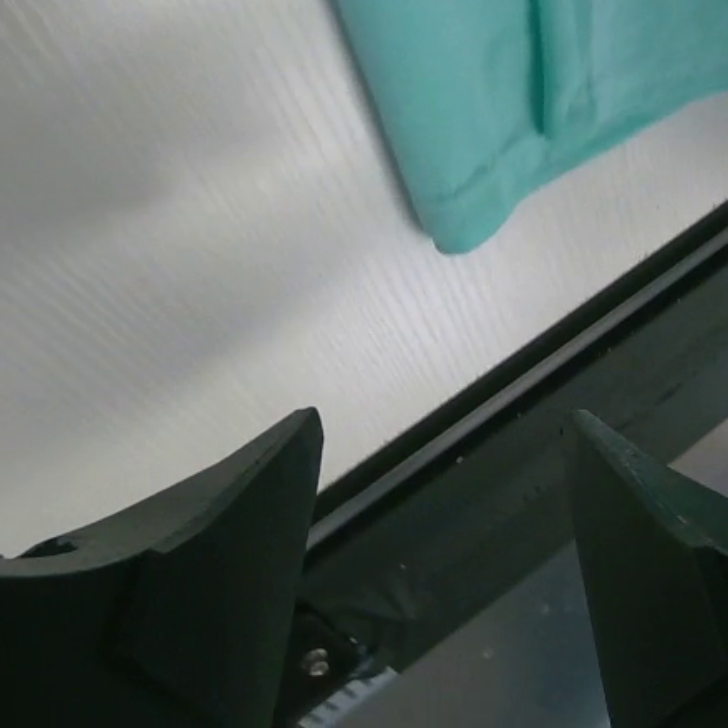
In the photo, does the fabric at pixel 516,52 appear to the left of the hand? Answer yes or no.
No.

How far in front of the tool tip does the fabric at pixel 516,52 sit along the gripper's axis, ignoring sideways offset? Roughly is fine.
Around 13 centimeters.

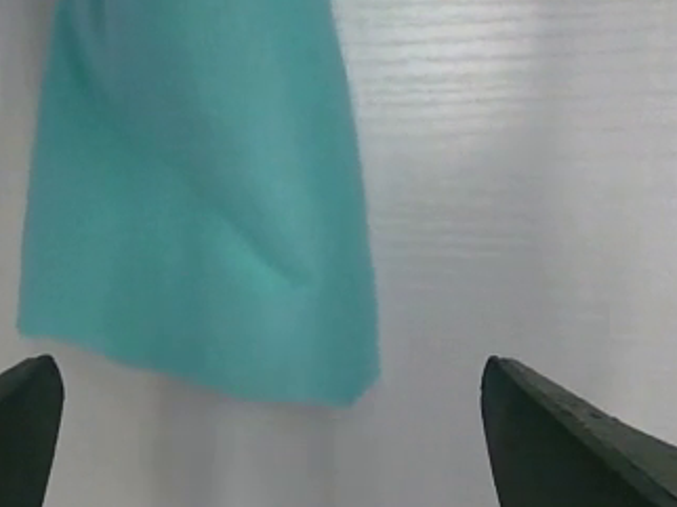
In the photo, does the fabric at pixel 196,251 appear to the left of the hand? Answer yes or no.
Yes.

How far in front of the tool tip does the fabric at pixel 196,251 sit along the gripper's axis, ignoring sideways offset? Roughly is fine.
Around 8 centimeters.

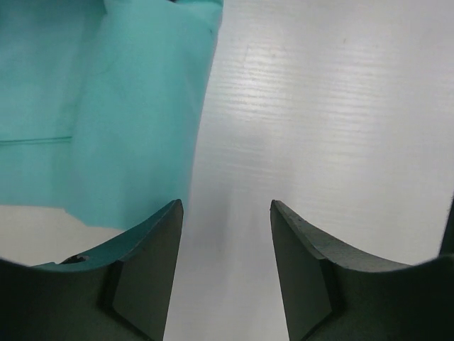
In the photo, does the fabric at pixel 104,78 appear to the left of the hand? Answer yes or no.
Yes.

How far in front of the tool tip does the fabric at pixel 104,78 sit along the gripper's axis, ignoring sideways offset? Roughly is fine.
Around 8 centimeters.

